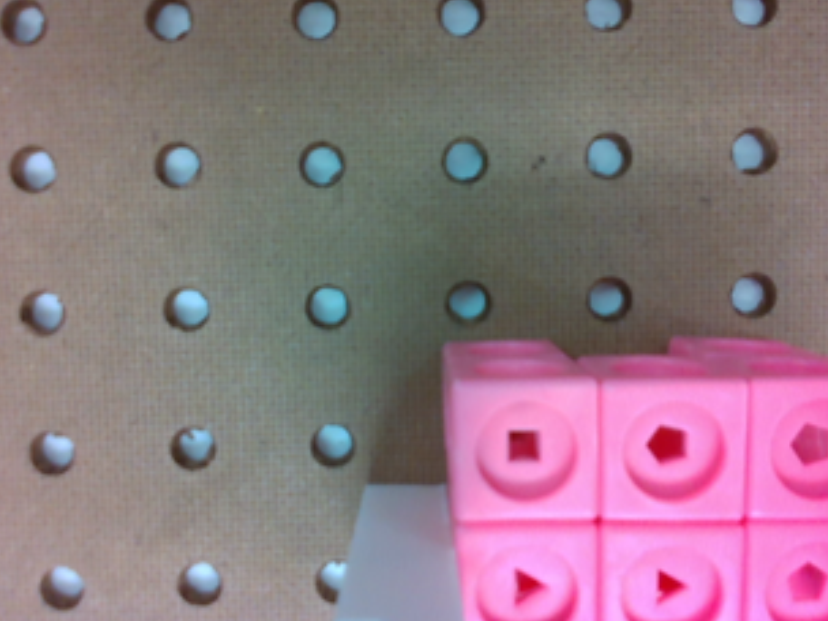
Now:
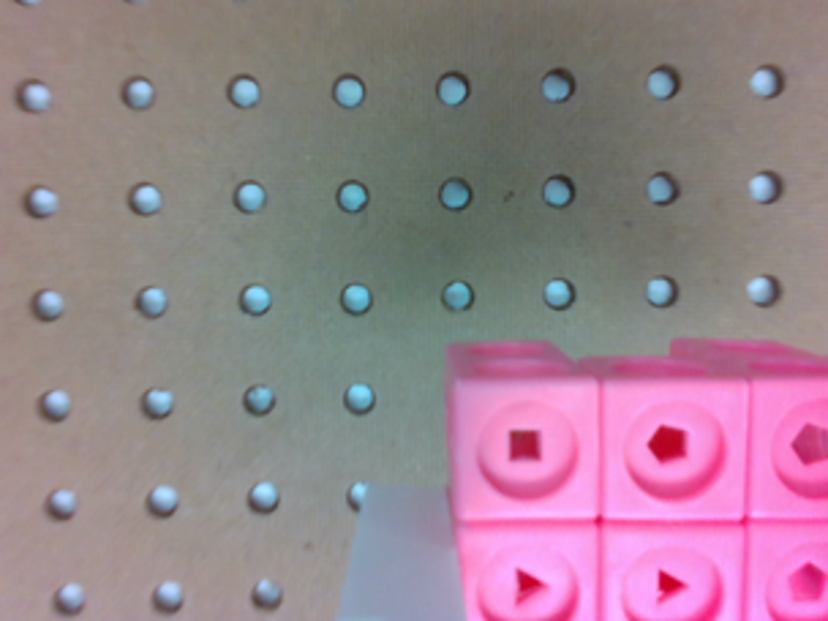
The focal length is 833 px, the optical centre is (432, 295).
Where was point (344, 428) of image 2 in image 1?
[312, 485]
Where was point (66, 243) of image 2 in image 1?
out of view
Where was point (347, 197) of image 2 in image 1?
[314, 165]
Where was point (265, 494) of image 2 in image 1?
[203, 577]
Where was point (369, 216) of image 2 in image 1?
[345, 192]
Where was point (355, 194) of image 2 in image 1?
[326, 161]
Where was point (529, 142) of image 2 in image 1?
[568, 88]
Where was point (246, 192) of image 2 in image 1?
[173, 158]
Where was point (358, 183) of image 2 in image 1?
[329, 146]
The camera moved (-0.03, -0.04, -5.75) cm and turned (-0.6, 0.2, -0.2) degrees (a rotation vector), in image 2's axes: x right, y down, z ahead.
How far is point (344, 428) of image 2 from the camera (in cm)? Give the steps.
In image 1: (312, 485)
Lens distortion: small
Corrected for the turn = (312, 485) rotated by (0.6, -0.2, 0.2) degrees = (309, 476)
Disparity in y = 476 − 428 = 48 px
Pixels from centre = 476 − 295 = 181 px
Depth = (focal length × move down − pixels from centre × move ahead) / disparity = (833 × (-0.04) − 181 × (-5.75)) / 48 = (-33.32 − (-1040.75)) / 48 = 1007.43 / 48 = 21.0 cm
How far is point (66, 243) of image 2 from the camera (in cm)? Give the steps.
In image 1: out of view, so can't triangulate
Depth ≈ 20.6 cm
